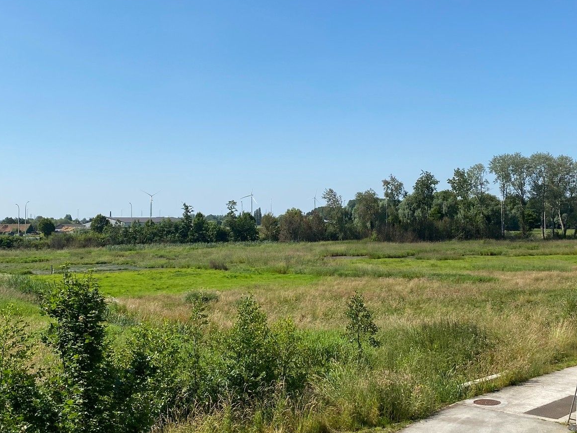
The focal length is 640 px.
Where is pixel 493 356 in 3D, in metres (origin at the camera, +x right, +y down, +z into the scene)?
(5.88, 4.01, 18.23)

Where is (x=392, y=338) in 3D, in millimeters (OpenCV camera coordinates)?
(3144, 3649, 19269)

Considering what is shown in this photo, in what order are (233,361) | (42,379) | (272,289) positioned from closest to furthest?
1. (42,379)
2. (233,361)
3. (272,289)

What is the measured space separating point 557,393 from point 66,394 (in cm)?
1238

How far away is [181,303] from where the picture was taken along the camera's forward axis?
42013mm

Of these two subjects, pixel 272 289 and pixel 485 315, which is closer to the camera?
pixel 485 315

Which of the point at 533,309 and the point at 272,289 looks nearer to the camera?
the point at 533,309

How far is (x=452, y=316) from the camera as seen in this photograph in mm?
25577

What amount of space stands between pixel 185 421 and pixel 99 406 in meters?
6.82

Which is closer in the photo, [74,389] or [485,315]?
[74,389]

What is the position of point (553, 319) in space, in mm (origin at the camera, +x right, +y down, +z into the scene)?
(10807, 4208, 25646)

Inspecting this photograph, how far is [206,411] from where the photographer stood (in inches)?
564

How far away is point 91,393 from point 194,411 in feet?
24.3

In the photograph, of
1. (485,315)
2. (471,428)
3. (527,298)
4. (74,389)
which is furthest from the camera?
(527,298)

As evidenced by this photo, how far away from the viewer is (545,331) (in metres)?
21.7

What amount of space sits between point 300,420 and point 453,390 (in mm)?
4087

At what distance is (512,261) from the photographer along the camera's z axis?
74847 millimetres

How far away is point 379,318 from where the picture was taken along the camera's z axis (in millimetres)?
26868

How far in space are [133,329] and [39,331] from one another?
290cm

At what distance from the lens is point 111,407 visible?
7.18 m

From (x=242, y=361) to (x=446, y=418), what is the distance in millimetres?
4761

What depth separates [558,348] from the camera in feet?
65.4

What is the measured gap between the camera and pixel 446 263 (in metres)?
74.3
